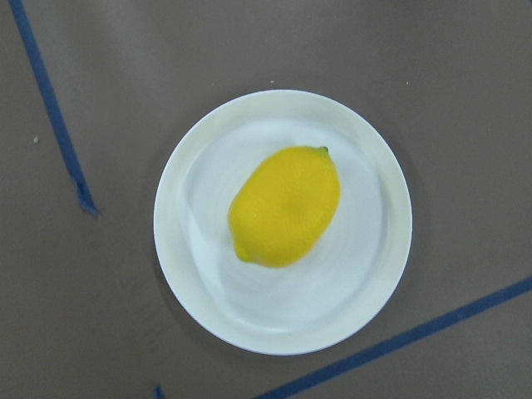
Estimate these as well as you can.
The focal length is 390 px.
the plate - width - 19.3 cm.
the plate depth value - 28.9 cm.
